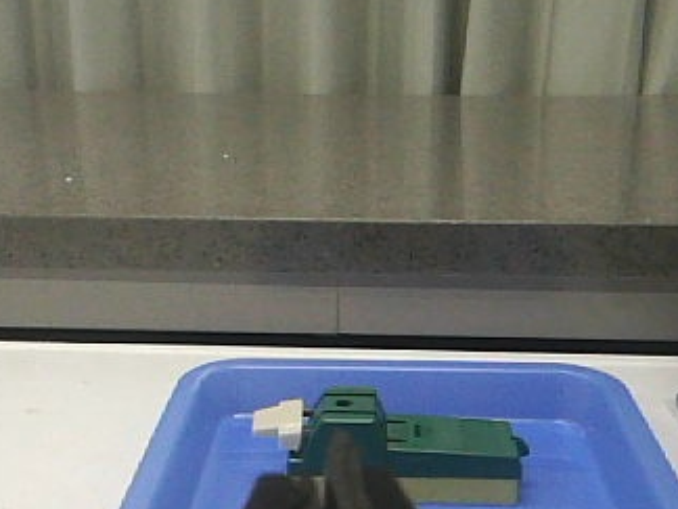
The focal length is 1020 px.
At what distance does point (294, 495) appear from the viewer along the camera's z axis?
10.8cm

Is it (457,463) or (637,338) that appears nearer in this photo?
(457,463)

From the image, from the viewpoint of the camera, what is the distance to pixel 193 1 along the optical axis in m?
1.28

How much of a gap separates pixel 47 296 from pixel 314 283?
0.643 feet

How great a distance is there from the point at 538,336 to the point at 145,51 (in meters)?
0.79

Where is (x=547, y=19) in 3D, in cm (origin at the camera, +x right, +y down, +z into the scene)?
(25.3, -28.4, 127.1)

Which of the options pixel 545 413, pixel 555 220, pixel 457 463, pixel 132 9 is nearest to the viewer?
pixel 457 463

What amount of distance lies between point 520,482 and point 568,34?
0.83 m

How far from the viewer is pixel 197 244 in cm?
72.3

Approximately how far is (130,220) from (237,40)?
655mm

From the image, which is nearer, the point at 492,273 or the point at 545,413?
the point at 545,413

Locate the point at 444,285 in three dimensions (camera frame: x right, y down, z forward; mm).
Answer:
(75, 22, 727)

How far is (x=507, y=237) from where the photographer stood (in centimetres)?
71.1

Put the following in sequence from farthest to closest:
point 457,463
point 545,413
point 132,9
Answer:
1. point 132,9
2. point 545,413
3. point 457,463

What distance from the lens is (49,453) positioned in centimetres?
58.3

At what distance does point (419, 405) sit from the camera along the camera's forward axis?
0.62 m

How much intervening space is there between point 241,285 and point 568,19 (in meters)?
0.69

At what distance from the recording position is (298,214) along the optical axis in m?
0.73

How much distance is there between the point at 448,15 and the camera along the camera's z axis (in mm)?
1298

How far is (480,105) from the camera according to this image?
1223 millimetres

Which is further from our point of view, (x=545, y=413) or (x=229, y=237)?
(x=229, y=237)

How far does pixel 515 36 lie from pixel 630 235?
652 mm

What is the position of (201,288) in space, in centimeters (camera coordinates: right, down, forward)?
(-9.9, 2.4, 73.6)
